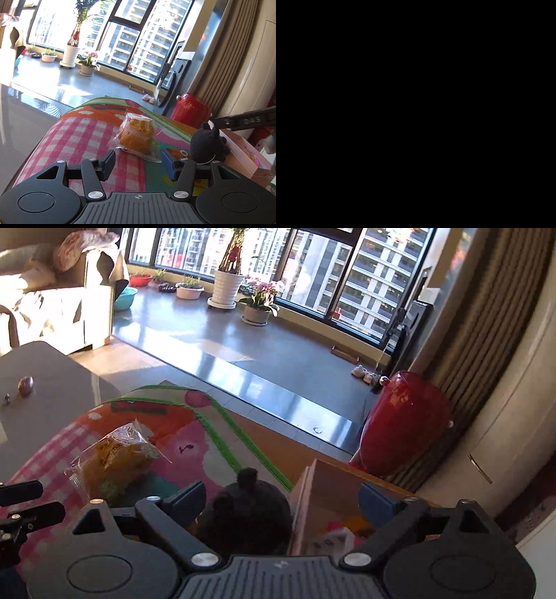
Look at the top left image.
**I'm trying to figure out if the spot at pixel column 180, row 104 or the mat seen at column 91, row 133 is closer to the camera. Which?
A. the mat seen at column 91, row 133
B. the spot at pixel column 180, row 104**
A

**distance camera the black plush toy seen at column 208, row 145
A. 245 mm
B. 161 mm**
A

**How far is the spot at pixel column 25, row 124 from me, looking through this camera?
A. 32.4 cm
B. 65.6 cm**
A

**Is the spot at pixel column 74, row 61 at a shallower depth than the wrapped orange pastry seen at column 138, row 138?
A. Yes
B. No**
B

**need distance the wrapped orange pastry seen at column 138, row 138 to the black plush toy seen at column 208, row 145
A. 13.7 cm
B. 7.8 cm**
A

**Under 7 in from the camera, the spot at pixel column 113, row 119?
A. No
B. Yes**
A

